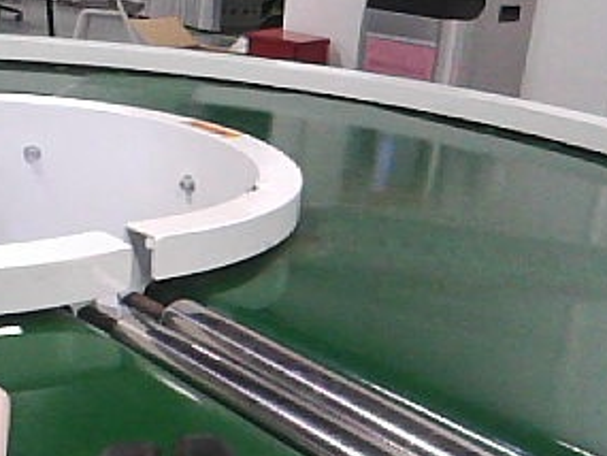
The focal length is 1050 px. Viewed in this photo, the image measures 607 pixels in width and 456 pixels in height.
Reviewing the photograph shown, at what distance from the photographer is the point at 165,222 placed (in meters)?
0.735

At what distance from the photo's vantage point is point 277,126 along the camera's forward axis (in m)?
1.330

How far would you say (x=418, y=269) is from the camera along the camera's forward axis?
2.730ft

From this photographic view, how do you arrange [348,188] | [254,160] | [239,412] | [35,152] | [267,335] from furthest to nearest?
1. [35,152]
2. [348,188]
3. [254,160]
4. [267,335]
5. [239,412]

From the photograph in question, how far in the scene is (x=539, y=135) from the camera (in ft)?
4.583

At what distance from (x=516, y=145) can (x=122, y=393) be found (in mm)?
871

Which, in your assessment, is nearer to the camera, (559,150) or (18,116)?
(18,116)

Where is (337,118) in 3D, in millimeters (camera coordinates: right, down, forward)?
(44, -145, 1408)

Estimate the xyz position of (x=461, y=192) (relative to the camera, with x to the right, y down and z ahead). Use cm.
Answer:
(15.5, -3.5, 108.2)

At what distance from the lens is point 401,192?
1.059m

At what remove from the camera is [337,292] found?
766mm

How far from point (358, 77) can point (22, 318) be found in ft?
3.214

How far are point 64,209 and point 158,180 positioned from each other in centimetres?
11.8

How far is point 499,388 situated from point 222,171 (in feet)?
1.471

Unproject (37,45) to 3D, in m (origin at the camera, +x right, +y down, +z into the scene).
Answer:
(-0.426, -0.296, 1.662)

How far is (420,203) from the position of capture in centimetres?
103.0

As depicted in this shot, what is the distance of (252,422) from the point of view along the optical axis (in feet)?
1.816

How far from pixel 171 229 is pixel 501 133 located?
2.566ft

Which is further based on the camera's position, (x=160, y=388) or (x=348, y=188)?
(x=348, y=188)

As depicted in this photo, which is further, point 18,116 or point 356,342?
point 18,116

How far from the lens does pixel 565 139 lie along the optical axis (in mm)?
1374

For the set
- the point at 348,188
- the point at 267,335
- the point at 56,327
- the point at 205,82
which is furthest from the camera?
the point at 205,82

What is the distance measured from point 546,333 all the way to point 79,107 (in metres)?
0.601
